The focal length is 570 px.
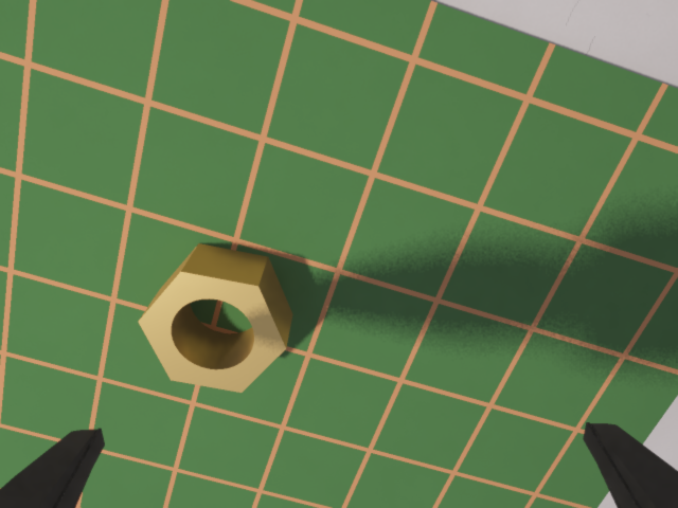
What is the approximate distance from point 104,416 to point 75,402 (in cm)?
1.1

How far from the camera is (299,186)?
0.170m

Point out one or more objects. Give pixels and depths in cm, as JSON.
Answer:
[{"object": "nut", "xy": [208, 346], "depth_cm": 18.3}]

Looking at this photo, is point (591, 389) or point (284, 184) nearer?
point (284, 184)

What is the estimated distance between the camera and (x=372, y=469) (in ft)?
0.708

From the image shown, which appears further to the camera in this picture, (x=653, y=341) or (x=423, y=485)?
(x=423, y=485)

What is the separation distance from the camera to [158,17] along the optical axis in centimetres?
15.2

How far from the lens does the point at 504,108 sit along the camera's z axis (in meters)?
0.159

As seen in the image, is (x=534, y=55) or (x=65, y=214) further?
(x=65, y=214)

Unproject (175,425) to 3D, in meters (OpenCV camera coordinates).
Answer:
(-0.061, 0.064, 0.210)

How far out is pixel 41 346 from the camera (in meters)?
0.197

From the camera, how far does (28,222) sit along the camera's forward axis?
177 mm

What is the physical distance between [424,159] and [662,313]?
0.313 feet

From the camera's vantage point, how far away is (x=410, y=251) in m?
0.178

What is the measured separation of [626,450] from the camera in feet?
0.370

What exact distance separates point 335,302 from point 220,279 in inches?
1.65

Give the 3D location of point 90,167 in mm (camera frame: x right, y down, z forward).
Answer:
(-74, -26, 169)

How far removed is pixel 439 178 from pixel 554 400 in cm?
9.3
